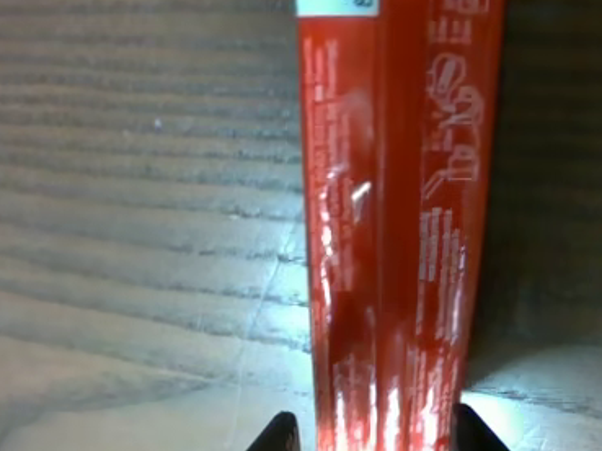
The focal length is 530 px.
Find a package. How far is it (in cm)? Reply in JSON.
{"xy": [397, 25], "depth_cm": 7.0}
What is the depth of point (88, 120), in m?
0.101
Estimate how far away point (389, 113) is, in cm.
7.4
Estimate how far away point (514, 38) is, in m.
0.080
